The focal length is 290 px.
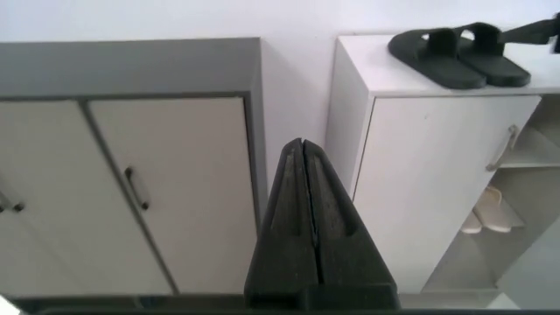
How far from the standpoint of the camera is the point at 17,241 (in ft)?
2.048

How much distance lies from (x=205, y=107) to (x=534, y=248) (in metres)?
0.748

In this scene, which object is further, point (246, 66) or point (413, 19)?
point (413, 19)

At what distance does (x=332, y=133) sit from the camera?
0.638 m

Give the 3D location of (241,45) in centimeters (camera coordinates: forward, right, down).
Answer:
(53.9, -6.6, -21.2)

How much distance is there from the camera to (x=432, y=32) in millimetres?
451

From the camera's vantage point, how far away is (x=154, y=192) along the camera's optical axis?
50.8 cm

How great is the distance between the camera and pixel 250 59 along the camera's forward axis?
1.561 ft

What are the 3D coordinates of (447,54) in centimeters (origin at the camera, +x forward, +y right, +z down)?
(44.4, 26.0, -16.3)

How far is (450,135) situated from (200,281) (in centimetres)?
61.2

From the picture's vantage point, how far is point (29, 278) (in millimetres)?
724

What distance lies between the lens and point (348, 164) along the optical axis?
50.0 centimetres

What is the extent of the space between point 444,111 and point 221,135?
1.024ft

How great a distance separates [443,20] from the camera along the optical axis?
0.569 meters

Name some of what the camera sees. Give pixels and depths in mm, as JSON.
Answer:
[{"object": "tall white cabinet", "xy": [428, 175], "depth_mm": 476}]

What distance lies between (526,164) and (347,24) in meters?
0.434

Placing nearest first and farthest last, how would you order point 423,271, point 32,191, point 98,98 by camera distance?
point 98,98 < point 32,191 < point 423,271

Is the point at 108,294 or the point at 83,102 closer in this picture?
the point at 83,102
